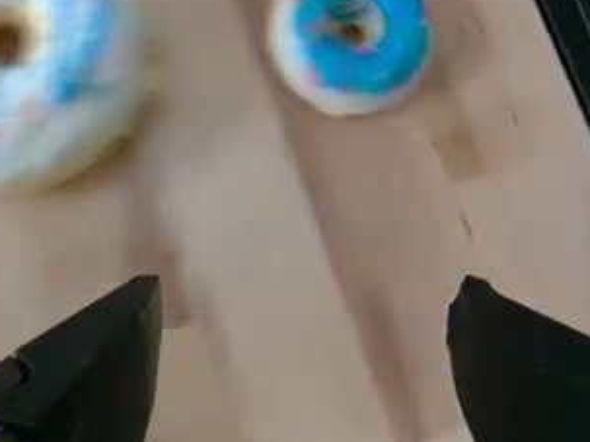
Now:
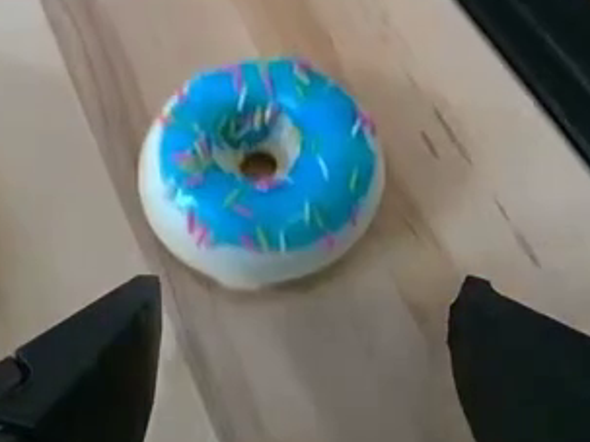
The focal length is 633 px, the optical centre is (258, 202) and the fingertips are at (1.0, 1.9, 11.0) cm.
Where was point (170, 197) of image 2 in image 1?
[298, 52]
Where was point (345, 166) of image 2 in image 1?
[411, 46]
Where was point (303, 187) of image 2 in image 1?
[384, 57]
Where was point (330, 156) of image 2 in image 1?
[403, 39]
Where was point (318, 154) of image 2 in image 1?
[396, 37]
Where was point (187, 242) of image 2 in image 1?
[303, 83]
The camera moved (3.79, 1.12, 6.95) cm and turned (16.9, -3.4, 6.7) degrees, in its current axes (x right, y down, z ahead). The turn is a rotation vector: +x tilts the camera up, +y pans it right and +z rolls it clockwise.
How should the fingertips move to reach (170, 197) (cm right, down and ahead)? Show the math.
Same point in image 1: (298, 52)
Lens distortion: small
With the camera's turn undone = (298, 52) rotated by (-16.9, 3.4, -6.7) degrees = (328, 235)
Disparity in x = 328 - 170 = 158 px
Pixels from centre = 328 - 258 = 70 px
Depth = (focal length * move right - pixels from centre * move ahead) / disparity = (633 * 3.79 - 70 * 6.95) / 158 = (2399.07 - 486.5) / 158 = 1912.57 / 158 = 12.1 cm
Right of the camera = (x - centre x) * depth / focal length = (170 - 258) * 12.1 / 633 = -1.7 cm
Down from the camera = (y - centre y) * depth / focal length = (197 - 202) * 12.1 / 633 = -0.1 cm
From the fingertips = (right, down, depth) - fingertips = (-1.7, -0.1, 12.1) - (1.0, 1.9, 11.0) = (-2.7, -2.0, 1.1) cm
Between the fingers? no
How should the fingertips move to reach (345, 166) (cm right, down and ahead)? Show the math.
Same point in image 1: (411, 46)
Lens distortion: small
With the camera's turn undone = (411, 46) rotated by (-16.9, 3.4, -6.7) degrees = (438, 216)
Disparity in x = 438 - 345 = 93 px
Pixels from centre = 438 - 258 = 180 px
Depth = (focal length * move right - pixels from centre * move ahead) / disparity = (633 * 3.79 - 180 * 6.95) / 93 = (2399.07 - 1251) / 93 = 1148.07 / 93 = 12.3 cm
Right of the camera = (x - centre x) * depth / focal length = (345 - 258) * 12.3 / 633 = 1.7 cm
Down from the camera = (y - centre y) * depth / focal length = (166 - 202) * 12.3 / 633 = -0.7 cm
From the fingertips = (right, down, depth) - fingertips = (1.7, -0.7, 12.3) - (1.0, 1.9, 11.0) = (0.7, -2.6, 1.3) cm
Between the fingers? no
